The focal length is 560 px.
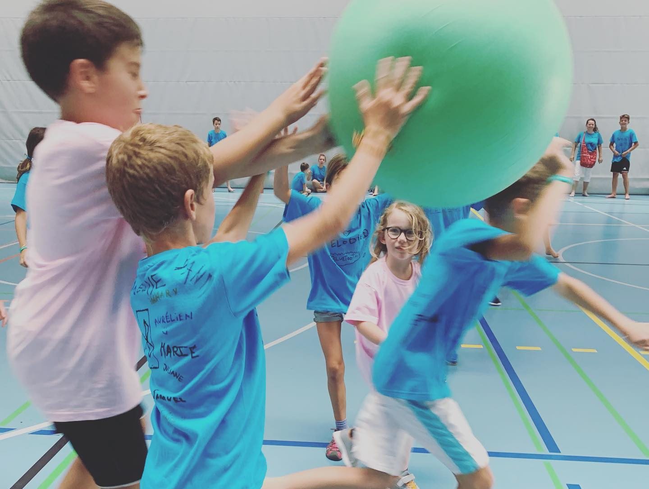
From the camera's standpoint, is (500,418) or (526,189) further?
(500,418)

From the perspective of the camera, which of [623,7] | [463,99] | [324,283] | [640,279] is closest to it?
[463,99]

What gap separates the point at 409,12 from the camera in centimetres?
114

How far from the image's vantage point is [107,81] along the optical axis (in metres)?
1.28

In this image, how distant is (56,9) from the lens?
123 cm

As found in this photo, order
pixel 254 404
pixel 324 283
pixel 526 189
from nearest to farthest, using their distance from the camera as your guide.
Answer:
pixel 254 404
pixel 526 189
pixel 324 283

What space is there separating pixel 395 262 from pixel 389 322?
269 mm

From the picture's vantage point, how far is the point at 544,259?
6.59ft

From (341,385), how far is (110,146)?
1.90m

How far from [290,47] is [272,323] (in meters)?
9.79

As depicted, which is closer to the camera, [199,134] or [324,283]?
[324,283]

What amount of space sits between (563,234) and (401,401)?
6974mm

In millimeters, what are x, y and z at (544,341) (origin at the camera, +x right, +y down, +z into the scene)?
(1607, 712, 4117)

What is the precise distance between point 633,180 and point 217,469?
1388cm

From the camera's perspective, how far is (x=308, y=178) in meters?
12.1

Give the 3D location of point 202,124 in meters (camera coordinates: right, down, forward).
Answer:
(-2.88, -2.82, 13.26)

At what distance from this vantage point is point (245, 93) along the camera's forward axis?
13.0 m

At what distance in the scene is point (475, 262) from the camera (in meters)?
1.80

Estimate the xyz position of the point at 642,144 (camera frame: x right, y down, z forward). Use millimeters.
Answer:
(7089, -2221, 12547)

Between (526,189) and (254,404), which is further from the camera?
(526,189)

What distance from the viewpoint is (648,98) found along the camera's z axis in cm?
1235

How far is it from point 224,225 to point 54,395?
23.9 inches

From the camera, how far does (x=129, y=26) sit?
1294 mm
